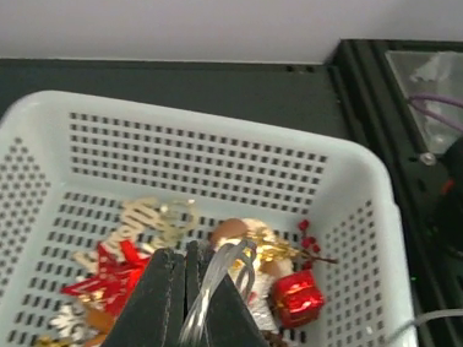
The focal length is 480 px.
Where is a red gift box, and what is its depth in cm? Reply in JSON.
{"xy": [297, 297], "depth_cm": 40.7}
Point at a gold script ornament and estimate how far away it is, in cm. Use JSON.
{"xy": [146, 221], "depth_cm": 48.1}
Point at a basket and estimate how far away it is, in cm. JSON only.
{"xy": [14, 179], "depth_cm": 43.3}
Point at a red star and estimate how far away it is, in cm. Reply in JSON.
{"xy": [108, 274], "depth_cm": 43.8}
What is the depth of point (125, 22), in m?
0.669
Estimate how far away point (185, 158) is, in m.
0.473
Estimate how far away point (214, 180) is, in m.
0.482
